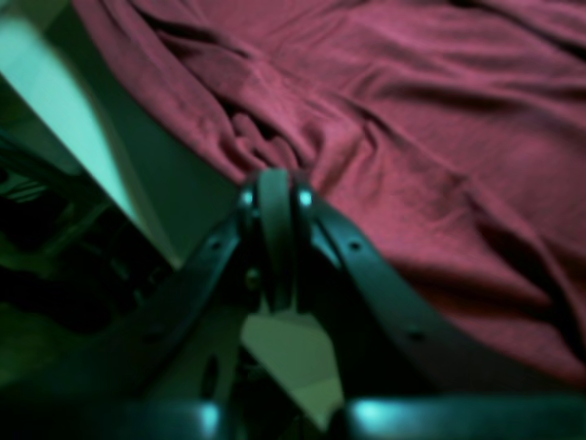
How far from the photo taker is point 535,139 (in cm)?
21.4

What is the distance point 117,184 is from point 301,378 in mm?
179

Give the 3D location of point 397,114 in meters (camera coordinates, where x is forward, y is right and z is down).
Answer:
(0.233, 0.072, -0.073)

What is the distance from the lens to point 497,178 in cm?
21.0

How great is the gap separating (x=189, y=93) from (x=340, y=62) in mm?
116

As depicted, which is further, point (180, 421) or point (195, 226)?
point (195, 226)

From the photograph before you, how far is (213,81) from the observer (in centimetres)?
24.5

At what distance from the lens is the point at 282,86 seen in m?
0.254

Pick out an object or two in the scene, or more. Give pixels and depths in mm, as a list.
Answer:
- t-shirt [445,123]: 228 mm

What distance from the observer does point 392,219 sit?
19.2 centimetres

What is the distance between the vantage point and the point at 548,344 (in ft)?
0.529

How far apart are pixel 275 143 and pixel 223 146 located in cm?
3.3

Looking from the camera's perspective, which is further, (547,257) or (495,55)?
(495,55)

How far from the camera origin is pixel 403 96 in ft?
0.778

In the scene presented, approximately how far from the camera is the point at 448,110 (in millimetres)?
230

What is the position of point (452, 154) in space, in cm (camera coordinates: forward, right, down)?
(22.0, 10.4, -4.3)

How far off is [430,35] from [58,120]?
30.2 centimetres
